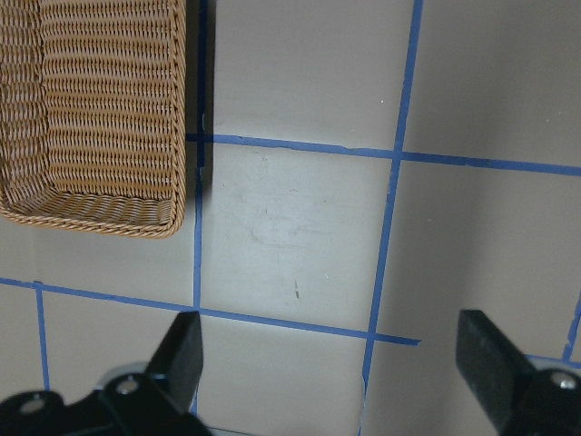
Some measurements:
- Say whether the point at (542, 20) sits closer to the lens than the point at (261, 383) does.
- Yes
- What's the 3D distance the point at (211, 102) to the point at (261, 383) in centimetres?
- 39 centimetres
- Report the depth value at the point at (229, 116). [centimetres]
- 51 centimetres
